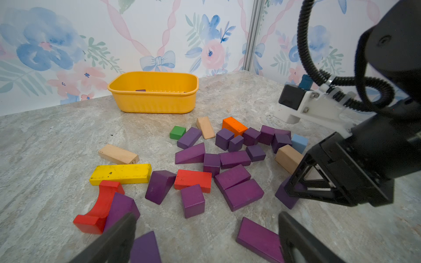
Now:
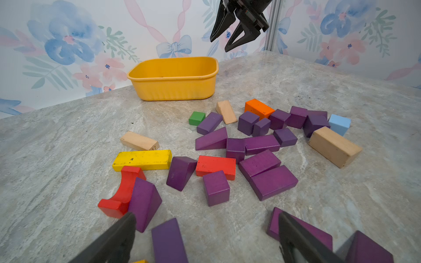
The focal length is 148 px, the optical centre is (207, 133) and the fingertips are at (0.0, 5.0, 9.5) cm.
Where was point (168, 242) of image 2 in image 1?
[145, 255]
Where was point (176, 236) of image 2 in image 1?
[153, 248]
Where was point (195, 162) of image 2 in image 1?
[174, 176]
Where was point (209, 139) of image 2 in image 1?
[188, 153]
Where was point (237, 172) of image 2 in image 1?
[212, 185]
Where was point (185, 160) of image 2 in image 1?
[164, 174]
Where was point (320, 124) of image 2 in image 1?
[284, 142]
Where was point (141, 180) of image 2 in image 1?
[120, 194]
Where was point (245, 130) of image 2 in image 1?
[222, 145]
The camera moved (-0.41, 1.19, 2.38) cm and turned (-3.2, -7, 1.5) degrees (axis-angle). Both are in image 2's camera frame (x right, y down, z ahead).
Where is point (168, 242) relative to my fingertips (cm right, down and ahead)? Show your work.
Match in image 1: (145, 255)
Lens distortion: small
Without the rotation = (145, 255) rotated by (3.2, 7, -1.5) degrees = (170, 239)
Parallax in y = 239 − 242 = -3 px, too small to triangulate
Depth by eye ≈ 15.6 cm
Right of the camera ≈ -4.1 cm
Down from the camera ≈ 10.8 cm
From the fingertips = (right, down, depth) − fingertips = (-4.1, 10.8, 15.6) − (0.0, 5.0, 9.5) = (-4.1, 5.8, 6.1) cm
Between the fingers? no
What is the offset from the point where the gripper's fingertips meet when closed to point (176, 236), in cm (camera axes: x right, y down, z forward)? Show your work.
Match in image 1: (153, 248)
Lens distortion: small
Without the rotation = (153, 248) rotated by (3.2, 7, -1.5) degrees = (177, 233)
Parallax in y = 233 − 236 = -3 px, too small to triangulate
Depth by eye ≈ 16.0 cm
Right of the camera ≈ -3.4 cm
Down from the camera ≈ 10.5 cm
From the fingertips = (right, down, depth) − fingertips = (-3.4, 10.5, 16.0) − (0.0, 5.0, 9.5) = (-3.4, 5.5, 6.5) cm
Between the fingers? no
